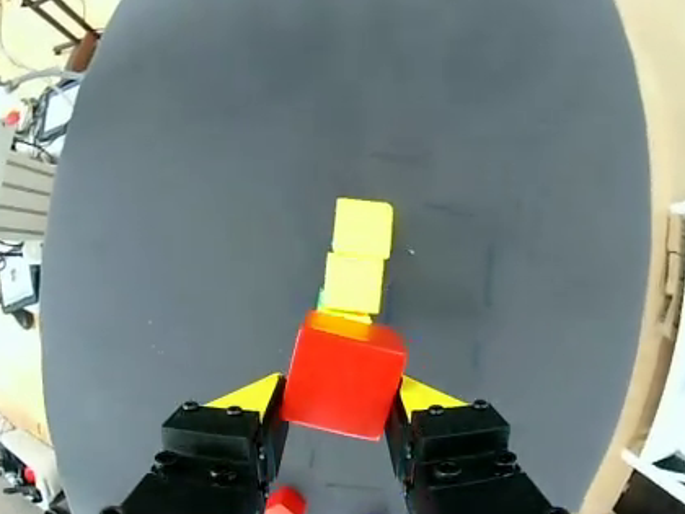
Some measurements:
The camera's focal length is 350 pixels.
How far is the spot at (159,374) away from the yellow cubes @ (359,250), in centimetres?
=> Straight line: 23.4 cm.
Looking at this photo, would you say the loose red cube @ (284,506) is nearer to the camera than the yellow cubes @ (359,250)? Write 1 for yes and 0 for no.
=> 0
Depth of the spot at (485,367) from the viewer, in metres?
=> That's 0.274 m.
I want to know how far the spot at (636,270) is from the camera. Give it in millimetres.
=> Looks like 270 mm.
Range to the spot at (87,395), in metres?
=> The spot at (87,395) sits about 0.281 m away.
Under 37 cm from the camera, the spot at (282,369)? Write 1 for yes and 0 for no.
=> 1
